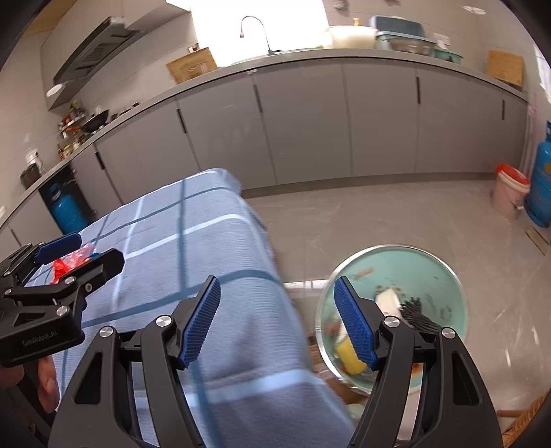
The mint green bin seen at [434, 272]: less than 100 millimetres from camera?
No.
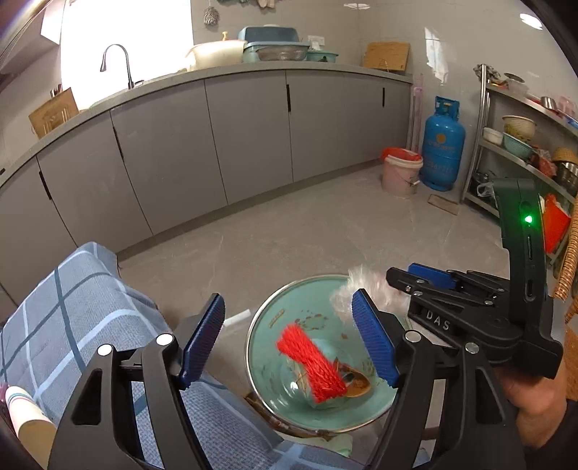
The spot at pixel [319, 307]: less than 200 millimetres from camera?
No.
